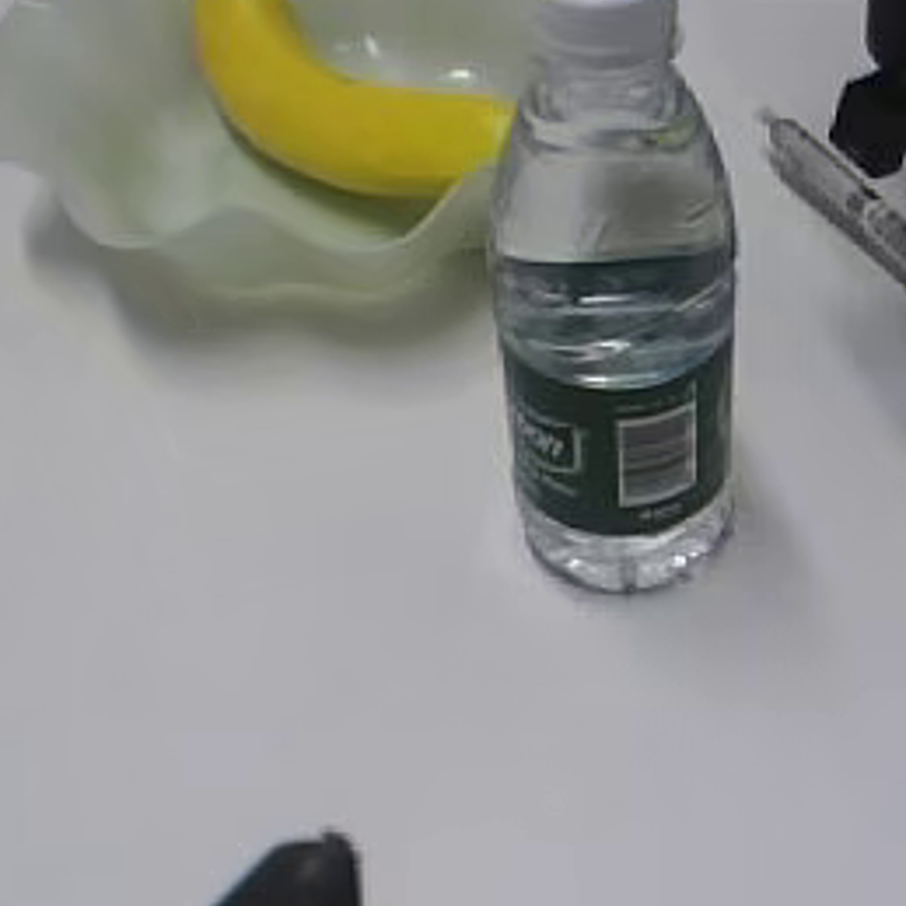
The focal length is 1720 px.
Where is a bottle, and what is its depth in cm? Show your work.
Location: (610, 215)
Edge pixels: (491, 258), (732, 258)
Size in the image = 732 − 491 = 241 px
Real size ≈ 5.5 cm
Distance from the camera = focal length × real size ÷ size in the image = 1720 × 5.5 ÷ 241 = 39.3 cm
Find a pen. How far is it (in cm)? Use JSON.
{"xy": [820, 176], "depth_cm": 56.6}
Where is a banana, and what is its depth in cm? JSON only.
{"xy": [376, 141], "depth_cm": 53.6}
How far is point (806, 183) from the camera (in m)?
0.567
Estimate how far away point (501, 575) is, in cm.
45.8
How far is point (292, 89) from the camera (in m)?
0.557
